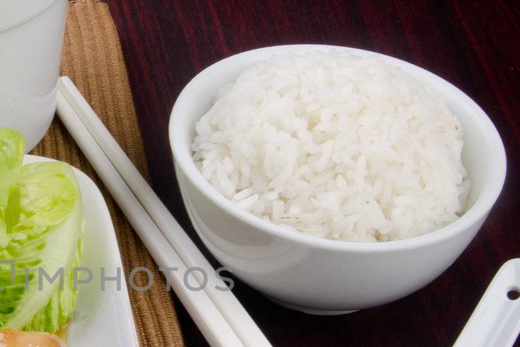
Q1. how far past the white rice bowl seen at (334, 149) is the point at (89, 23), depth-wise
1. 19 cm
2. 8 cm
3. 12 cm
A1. 3. 12 cm

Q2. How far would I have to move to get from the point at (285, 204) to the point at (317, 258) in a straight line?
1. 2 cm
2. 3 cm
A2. 2. 3 cm

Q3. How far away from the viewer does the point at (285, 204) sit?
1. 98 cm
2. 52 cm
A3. 2. 52 cm

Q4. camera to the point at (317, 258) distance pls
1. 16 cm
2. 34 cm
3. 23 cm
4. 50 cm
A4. 4. 50 cm

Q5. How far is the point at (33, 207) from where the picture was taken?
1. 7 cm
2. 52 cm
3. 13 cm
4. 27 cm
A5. 2. 52 cm

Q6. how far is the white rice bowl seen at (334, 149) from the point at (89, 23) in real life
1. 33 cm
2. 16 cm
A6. 2. 16 cm

